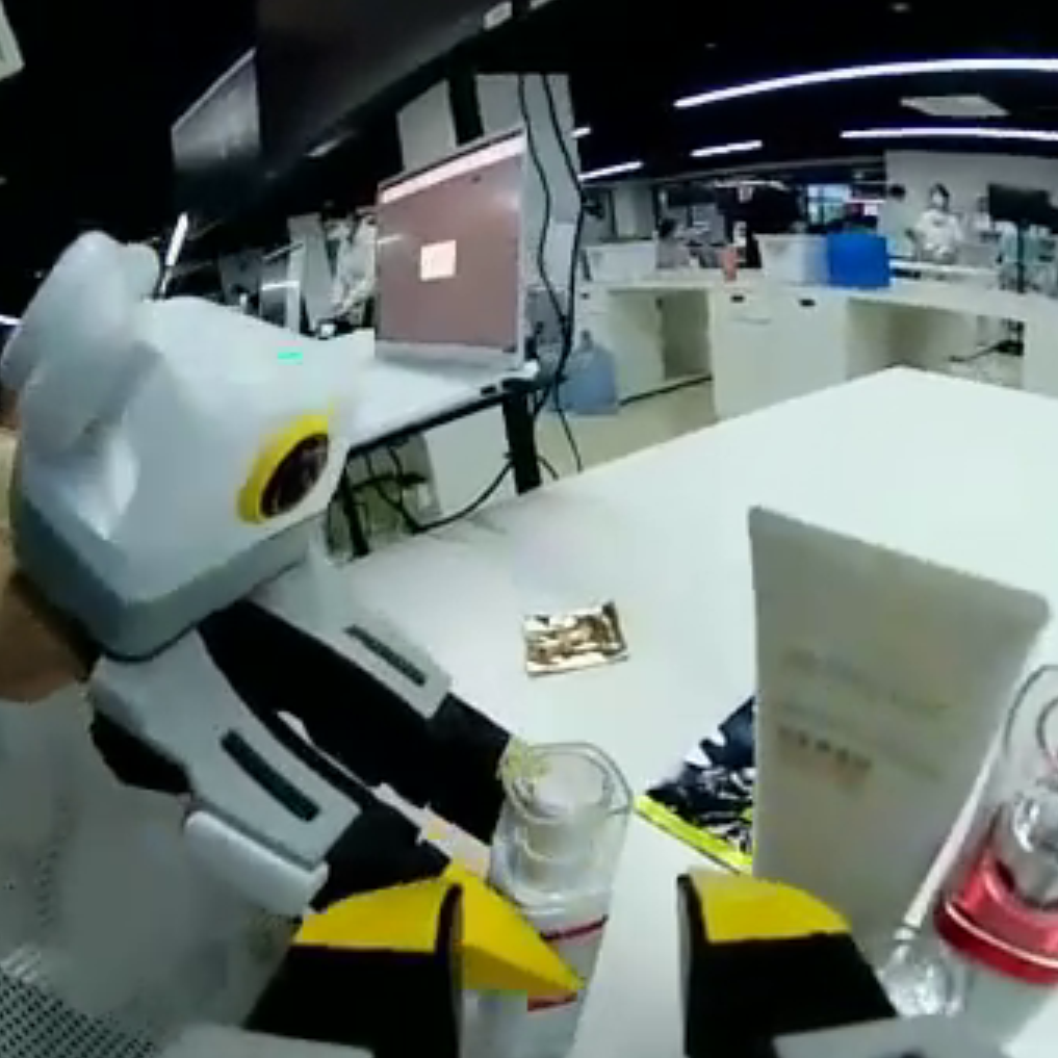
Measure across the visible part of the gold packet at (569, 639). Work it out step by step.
Real size: about 6.5 cm
Edge pixels: (525, 647), (623, 631)
Size in pixels = sqrt((623 - 525)^2 + (647 - 631)^2) = 99 px
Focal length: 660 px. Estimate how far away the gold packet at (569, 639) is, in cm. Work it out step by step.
Distance = focal length * real size / size in pixels = 660 * 6.5 / 99 = 43.3 cm
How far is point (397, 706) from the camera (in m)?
0.167
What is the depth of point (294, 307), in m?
1.325
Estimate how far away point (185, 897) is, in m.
0.259
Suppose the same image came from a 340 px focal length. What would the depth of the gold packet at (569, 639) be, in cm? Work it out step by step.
Distance = focal length * real size / size in pixels = 340 * 6.5 / 99 = 22.3 cm
